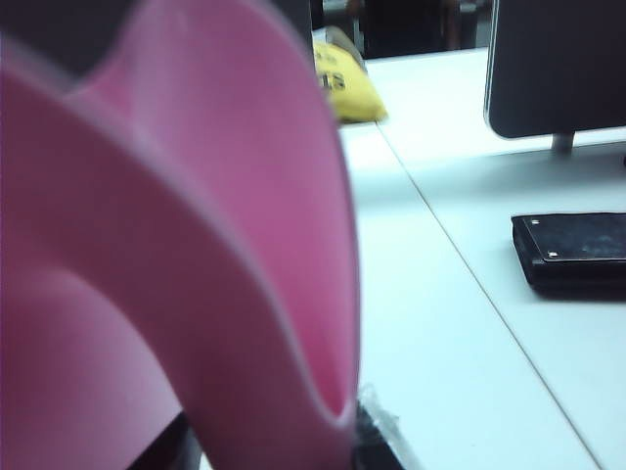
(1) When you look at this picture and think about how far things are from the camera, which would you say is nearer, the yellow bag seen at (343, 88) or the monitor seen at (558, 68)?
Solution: The monitor
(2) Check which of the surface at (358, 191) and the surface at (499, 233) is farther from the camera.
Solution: The surface at (358, 191)
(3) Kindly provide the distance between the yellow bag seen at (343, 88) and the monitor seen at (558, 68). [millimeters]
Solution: About 317 millimeters
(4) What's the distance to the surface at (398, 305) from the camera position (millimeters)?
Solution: About 327 millimeters
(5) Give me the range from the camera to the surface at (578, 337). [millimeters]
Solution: About 284 millimeters
